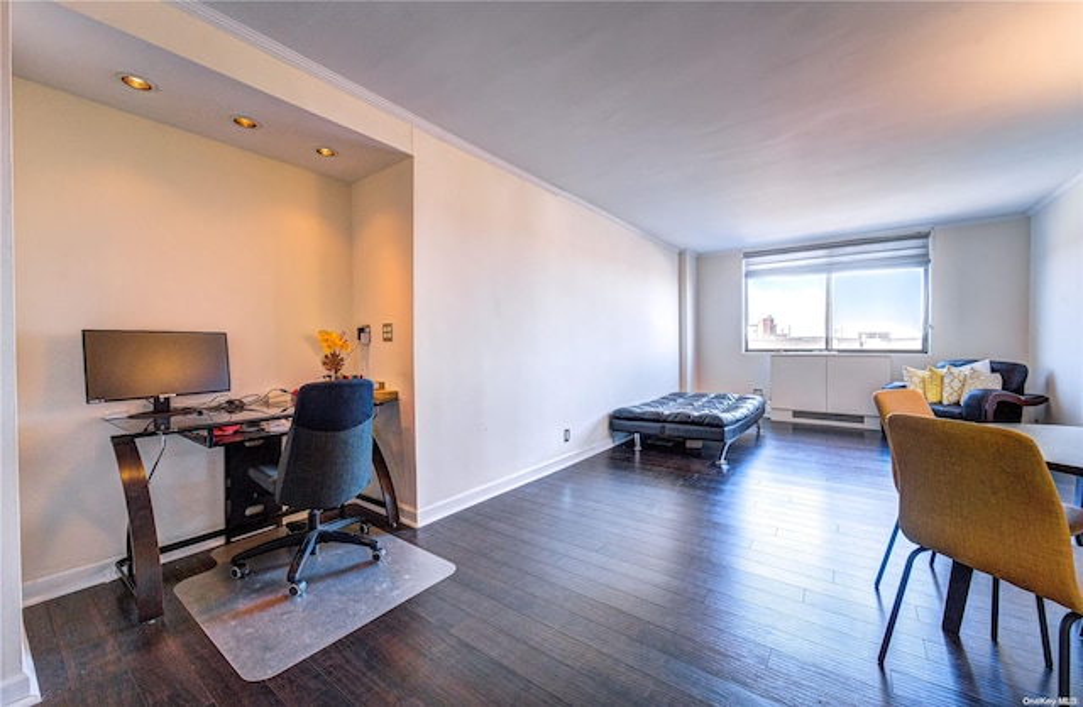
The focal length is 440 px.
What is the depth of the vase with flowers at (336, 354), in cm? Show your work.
Opposite edges: (328, 329), (337, 379)
True size ≈ 35.5 cm
Size in pixels = sqrt((337 - 328)^2 + (379 - 329)^2) = 51 px
Depth = focal length * true size / size in pixels = 440 * 35.5 / 51 = 306.3 cm
